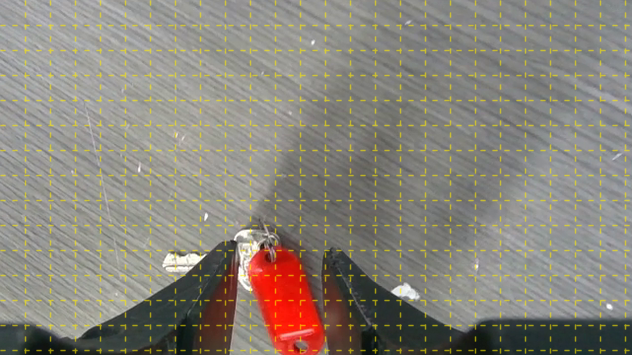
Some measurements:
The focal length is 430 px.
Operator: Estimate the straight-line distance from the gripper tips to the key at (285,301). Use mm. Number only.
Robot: 23
